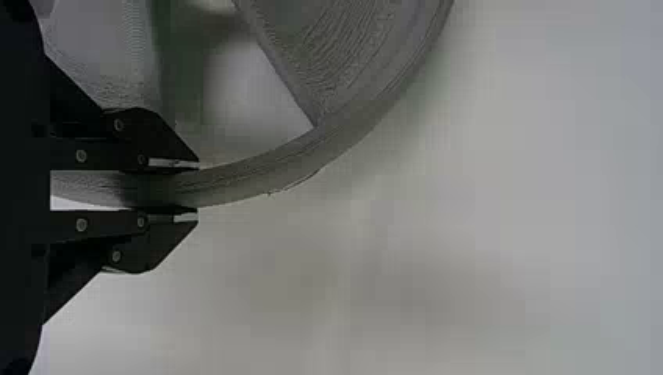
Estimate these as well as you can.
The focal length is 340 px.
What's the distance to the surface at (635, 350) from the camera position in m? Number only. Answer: 0.235
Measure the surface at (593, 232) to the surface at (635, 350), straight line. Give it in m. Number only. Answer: 0.090
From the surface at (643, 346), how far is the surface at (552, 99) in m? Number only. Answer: 0.186
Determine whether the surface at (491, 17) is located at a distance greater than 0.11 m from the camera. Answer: yes
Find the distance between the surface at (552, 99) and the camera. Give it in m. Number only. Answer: 0.229
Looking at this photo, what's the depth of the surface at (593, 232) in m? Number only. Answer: 0.232
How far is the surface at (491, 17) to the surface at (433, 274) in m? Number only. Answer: 0.177
